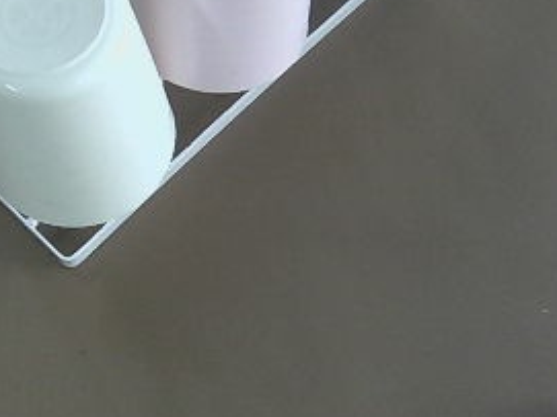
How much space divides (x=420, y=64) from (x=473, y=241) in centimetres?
9.2

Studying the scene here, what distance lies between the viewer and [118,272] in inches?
17.19

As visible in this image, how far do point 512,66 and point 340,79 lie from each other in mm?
87

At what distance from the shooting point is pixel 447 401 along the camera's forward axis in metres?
0.435

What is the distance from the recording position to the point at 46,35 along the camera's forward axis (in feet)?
0.955

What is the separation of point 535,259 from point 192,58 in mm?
200

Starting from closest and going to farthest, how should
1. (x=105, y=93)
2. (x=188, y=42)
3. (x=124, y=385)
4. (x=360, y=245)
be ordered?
1. (x=105, y=93)
2. (x=188, y=42)
3. (x=124, y=385)
4. (x=360, y=245)

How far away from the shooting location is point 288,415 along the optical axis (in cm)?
42.6

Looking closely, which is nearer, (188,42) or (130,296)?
(188,42)

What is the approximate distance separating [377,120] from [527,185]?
7.8 cm

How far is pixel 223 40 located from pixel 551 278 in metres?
0.206

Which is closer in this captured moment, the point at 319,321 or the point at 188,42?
the point at 188,42

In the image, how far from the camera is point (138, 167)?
0.342 meters

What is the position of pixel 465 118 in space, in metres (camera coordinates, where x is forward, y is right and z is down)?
(0.475, 0.091, -0.044)

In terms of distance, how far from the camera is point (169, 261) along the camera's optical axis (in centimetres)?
44.0

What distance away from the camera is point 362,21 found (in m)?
0.484

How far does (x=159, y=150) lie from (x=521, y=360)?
202mm

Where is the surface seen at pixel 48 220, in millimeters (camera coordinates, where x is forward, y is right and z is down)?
(352, -86, 5)

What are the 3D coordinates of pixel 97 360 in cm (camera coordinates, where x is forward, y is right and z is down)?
(42.4, -8.1, 6.9)

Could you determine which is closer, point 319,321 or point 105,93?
point 105,93

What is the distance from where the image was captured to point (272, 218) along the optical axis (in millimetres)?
451

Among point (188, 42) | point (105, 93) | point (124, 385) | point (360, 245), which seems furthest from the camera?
point (360, 245)

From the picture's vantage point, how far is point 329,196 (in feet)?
1.499
